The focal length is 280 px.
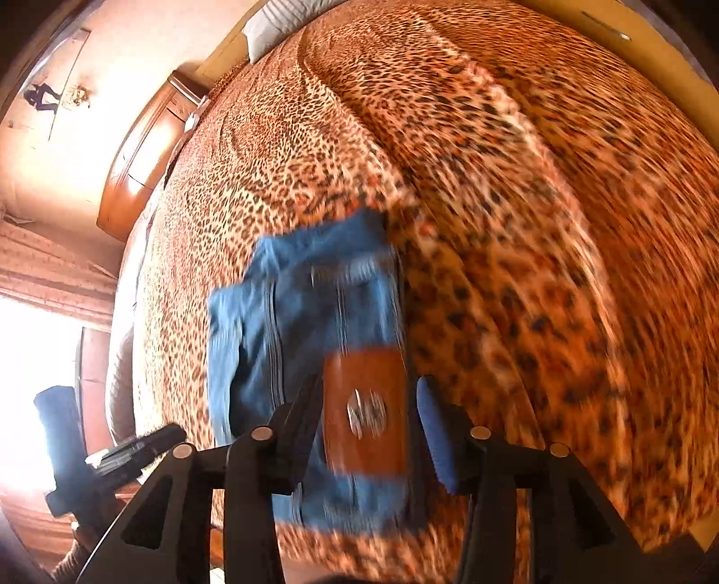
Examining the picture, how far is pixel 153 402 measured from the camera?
1.442ft

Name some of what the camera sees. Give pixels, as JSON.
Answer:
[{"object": "pants", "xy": [305, 314]}, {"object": "white pillow", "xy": [274, 27]}, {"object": "curved wooden headboard", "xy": [139, 152]}]
